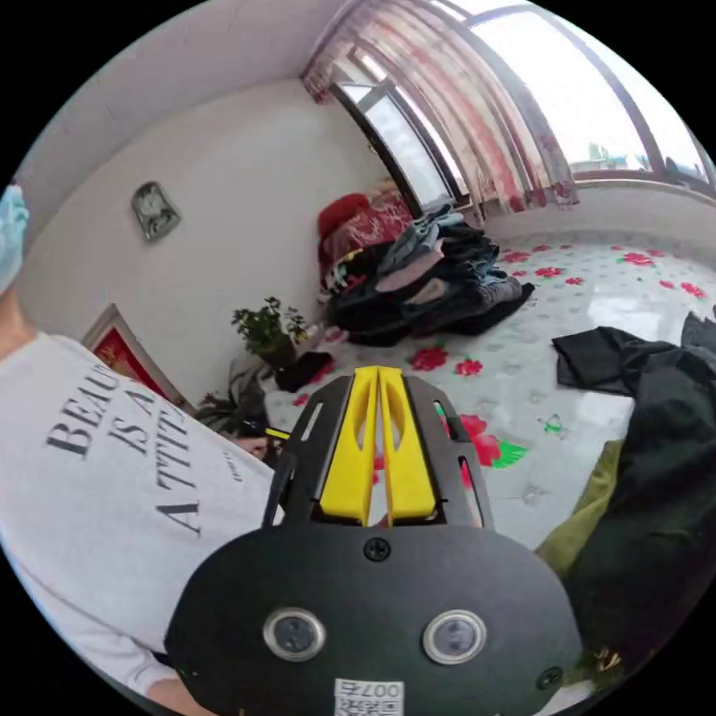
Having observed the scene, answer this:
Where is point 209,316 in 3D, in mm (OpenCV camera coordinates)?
(-1188, -348, 1578)

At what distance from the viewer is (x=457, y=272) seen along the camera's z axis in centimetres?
65.5

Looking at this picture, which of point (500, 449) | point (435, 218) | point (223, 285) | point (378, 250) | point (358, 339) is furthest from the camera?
point (223, 285)

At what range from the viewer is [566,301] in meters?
0.63

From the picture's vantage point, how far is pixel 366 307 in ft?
3.43

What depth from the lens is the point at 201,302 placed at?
4.987ft

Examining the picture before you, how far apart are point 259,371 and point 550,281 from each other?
2.03 meters

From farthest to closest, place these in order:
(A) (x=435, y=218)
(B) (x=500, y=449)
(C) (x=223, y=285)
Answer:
1. (C) (x=223, y=285)
2. (A) (x=435, y=218)
3. (B) (x=500, y=449)

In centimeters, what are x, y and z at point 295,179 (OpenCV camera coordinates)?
(-54.7, -152.3, 155.6)

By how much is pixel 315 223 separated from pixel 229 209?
728 mm

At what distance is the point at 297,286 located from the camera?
6.033 ft

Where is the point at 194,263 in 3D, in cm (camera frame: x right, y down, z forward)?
(-126.9, -74.9, 141.0)

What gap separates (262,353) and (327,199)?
4.726 ft

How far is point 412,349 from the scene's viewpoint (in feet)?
3.03

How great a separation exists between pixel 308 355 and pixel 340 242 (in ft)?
2.81

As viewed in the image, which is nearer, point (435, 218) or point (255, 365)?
point (435, 218)

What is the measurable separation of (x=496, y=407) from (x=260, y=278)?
1.82 m

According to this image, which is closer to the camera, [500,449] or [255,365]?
[500,449]

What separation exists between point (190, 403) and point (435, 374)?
2004 mm

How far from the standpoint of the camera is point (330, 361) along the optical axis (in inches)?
48.67

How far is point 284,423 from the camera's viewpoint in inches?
36.53

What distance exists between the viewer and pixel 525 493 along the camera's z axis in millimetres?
290

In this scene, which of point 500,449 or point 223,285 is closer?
point 500,449
